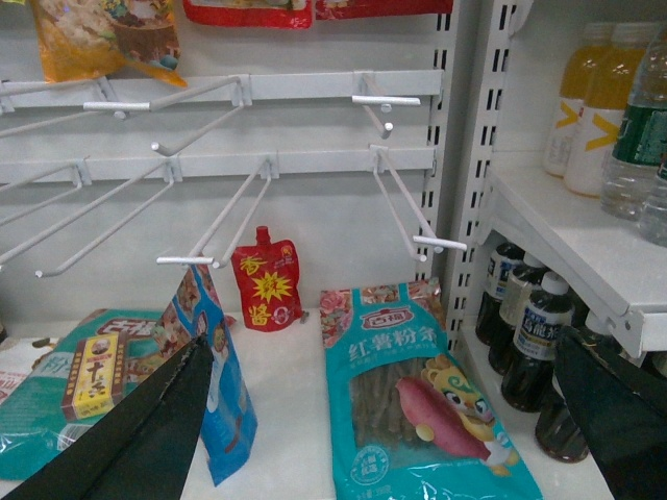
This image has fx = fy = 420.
(1) Ignore everything else; how wide is the red pouch at 265,266, in millimeters? Digits only.
Solution: 91
